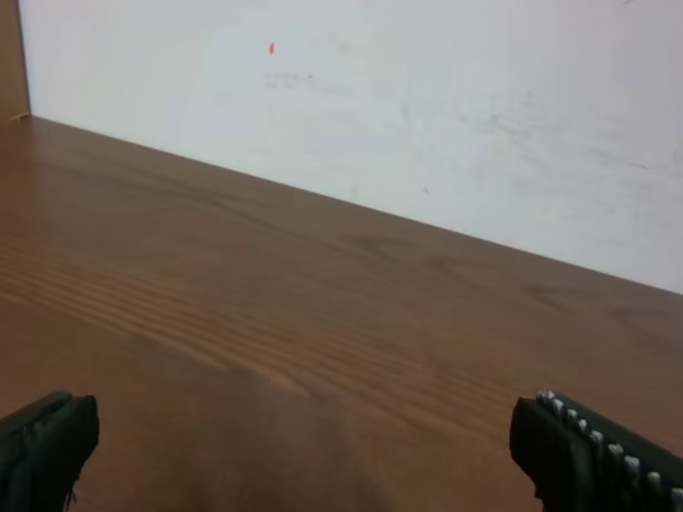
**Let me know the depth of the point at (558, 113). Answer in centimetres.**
54.0 centimetres

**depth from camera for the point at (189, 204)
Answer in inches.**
20.5 inches

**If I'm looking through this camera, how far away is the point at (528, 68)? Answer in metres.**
0.523 metres

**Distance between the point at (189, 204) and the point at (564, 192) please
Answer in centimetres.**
44.8 centimetres

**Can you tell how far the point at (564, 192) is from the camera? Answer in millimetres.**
579 millimetres

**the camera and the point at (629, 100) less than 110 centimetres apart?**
yes

